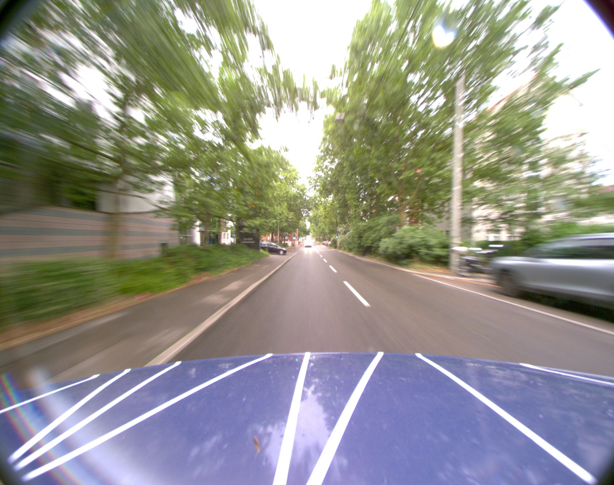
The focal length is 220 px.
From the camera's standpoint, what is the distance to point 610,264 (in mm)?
3880

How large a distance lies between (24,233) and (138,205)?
555 cm

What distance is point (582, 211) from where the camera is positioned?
12959 millimetres

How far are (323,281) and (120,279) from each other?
21.9 feet

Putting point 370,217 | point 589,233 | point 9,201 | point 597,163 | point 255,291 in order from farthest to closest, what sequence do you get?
point 370,217
point 597,163
point 589,233
point 9,201
point 255,291

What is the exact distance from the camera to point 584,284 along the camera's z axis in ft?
13.7

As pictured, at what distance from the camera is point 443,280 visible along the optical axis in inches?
343

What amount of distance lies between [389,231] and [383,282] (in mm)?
7994

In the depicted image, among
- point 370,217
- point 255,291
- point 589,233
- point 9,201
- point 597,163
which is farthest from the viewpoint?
point 370,217

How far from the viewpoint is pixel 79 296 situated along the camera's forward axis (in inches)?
161

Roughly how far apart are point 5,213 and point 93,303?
713 cm

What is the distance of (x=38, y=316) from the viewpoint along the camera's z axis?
432cm

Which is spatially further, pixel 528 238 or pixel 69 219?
pixel 528 238

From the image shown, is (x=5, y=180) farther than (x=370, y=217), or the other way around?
(x=370, y=217)

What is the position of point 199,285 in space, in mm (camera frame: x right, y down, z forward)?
(-4077, 1519, 8096)

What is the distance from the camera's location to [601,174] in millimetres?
10836

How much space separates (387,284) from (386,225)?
27.7 ft

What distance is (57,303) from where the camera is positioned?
3883 millimetres

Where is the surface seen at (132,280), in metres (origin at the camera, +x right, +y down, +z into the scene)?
(-5.17, 1.04, 6.33)

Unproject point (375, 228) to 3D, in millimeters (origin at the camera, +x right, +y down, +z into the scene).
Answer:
(5529, -1362, 17759)

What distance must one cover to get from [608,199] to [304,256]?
69.5 ft

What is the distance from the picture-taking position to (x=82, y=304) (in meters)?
4.15

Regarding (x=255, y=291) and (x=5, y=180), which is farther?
(x=255, y=291)
